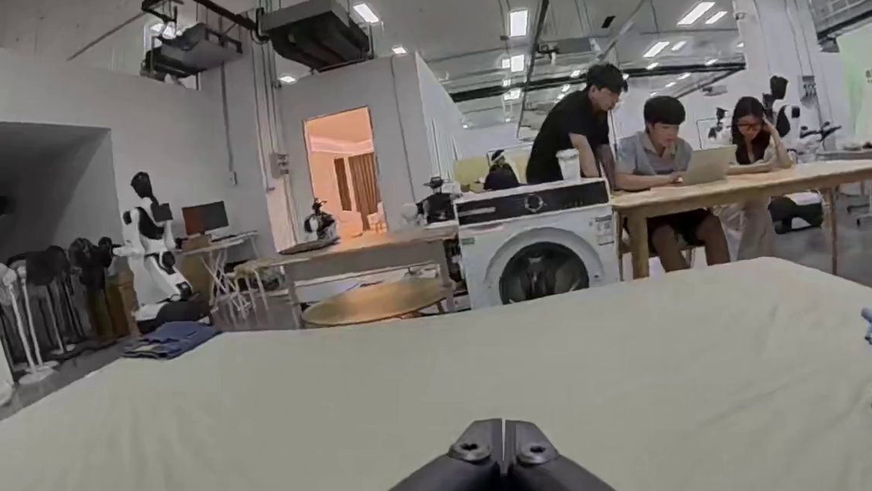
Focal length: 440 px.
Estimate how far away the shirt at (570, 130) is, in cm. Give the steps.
Real size ≈ 49.7 cm
Opposite edges: (527, 163), (598, 111)
Size in the image = √((598 - 527)² + (163 - 111)²) = 88 px
Depth = focal length × real size / size in the image = 440 × 49.7 / 88 = 248.5 cm
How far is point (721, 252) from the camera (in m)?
2.129
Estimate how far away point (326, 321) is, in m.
1.808
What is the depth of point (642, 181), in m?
2.185
